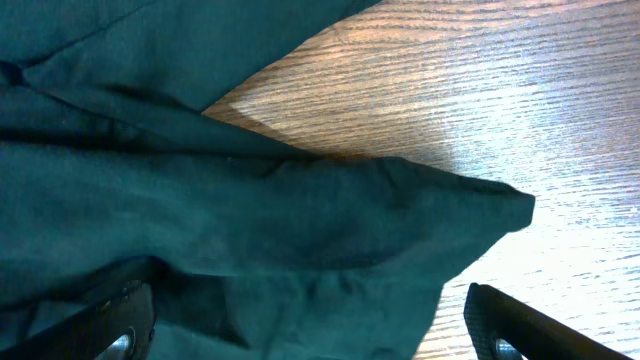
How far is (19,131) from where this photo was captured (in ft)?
0.470

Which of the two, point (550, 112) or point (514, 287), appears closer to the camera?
point (550, 112)

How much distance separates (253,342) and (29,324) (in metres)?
0.111

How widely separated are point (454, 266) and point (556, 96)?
8.8cm

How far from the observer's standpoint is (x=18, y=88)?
0.140 meters

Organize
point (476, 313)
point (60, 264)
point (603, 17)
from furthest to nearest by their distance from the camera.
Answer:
point (60, 264) → point (603, 17) → point (476, 313)

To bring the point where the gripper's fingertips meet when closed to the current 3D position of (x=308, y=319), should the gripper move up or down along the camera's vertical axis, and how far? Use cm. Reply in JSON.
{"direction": "down", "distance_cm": 3.4}

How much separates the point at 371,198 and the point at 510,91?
3.02 inches

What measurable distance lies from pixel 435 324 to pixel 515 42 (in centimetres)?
14.0

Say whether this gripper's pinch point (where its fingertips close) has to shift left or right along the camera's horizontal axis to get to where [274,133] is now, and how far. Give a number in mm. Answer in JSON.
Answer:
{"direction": "left", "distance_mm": 19}

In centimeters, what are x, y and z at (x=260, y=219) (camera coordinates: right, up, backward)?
(-2.5, -1.8, -14.5)

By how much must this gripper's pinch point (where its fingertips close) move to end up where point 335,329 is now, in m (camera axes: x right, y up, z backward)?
(0.009, -0.039, -0.064)

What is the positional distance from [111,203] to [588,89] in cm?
21.7

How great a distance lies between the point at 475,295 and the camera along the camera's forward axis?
91 mm

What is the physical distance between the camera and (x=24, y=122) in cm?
14.3

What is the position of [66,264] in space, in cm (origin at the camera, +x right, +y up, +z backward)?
(-12.1, -4.1, -15.5)

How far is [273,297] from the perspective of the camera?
156mm

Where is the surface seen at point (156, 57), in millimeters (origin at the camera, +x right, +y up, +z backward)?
(-68, 51, -136)

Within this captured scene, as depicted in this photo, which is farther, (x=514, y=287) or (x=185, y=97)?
(x=514, y=287)

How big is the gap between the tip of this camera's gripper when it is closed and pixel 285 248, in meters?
0.056

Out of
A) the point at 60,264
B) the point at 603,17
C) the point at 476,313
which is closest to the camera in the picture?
the point at 476,313

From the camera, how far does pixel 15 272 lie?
0.510ft

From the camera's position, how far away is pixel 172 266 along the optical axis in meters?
0.157

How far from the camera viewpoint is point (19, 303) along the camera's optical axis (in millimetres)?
161

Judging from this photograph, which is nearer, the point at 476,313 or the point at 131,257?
the point at 476,313

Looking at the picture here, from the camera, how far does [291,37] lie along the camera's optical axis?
0.134 m

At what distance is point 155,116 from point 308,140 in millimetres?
68
